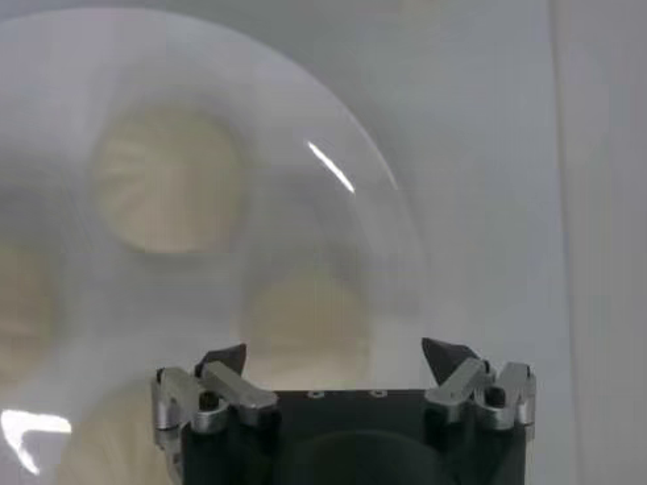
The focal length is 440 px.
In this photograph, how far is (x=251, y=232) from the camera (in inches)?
10.36

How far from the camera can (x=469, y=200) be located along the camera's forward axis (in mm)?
337

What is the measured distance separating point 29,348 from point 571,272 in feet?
1.28

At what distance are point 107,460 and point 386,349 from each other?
0.18 metres

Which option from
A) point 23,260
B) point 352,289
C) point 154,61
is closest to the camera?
point 23,260

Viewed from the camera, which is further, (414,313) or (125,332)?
(414,313)

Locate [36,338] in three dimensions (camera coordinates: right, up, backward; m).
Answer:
(-0.146, -0.049, -0.216)

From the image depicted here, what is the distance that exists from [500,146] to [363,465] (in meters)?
0.30

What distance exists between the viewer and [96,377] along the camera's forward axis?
22.5cm

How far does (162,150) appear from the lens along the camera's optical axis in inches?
9.67

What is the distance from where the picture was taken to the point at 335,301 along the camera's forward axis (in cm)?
28.2

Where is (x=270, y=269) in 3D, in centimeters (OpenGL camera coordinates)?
(-3.2, -1.7, -26.7)

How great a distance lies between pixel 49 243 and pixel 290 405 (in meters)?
0.16

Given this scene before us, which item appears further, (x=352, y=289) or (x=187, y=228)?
(x=352, y=289)

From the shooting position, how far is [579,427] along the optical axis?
1.181 ft

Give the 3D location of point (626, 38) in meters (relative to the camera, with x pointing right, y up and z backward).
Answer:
(0.254, 0.170, -0.367)

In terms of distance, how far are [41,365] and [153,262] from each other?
7.5 cm

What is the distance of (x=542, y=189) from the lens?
0.37 m

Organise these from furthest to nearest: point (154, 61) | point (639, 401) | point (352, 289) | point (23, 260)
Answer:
point (639, 401) → point (352, 289) → point (154, 61) → point (23, 260)

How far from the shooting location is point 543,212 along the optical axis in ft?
1.21

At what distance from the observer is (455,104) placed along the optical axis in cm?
33.7

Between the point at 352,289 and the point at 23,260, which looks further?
the point at 352,289

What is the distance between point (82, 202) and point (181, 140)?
0.06 m
